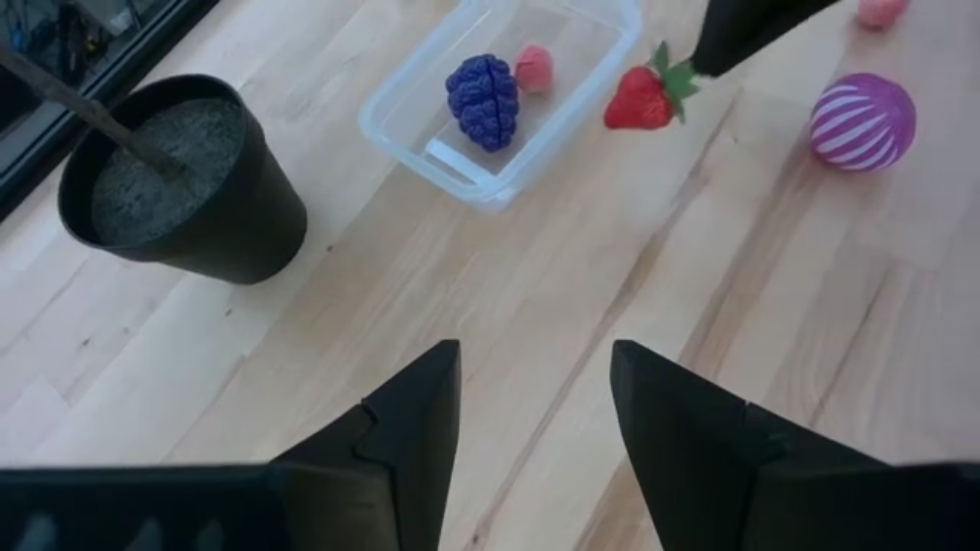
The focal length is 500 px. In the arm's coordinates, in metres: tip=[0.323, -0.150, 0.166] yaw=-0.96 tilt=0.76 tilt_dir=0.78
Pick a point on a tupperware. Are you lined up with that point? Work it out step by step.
Tupperware: at (498, 95)
Where the gripper would land, going straight down: (565, 437)
Error right in the picture ≈ -0.029 m
Error up in the picture ≈ 0.210 m
Picture right, in the arm's axes = (cos(yaw), sin(yaw)) = (cos(-0.96), sin(-0.96)) = (0.574, -0.819)
Picture up, in the arm's axes = (-sin(yaw), cos(yaw)) = (0.819, 0.574)
Move = error right * picture right + error up * picture up = -0.029 * (0.574, -0.819) + 0.210 * (0.819, 0.574) = (0.155, 0.144) m
New position = tip + move = (0.323, -0.150) + (0.155, 0.144) = (0.478, -0.006) m
Distance to move = sqrt(0.155^2 + 0.144^2) = 0.212 m
Lined up (within 0.02 m)? 0.212 >= 0.02, so no
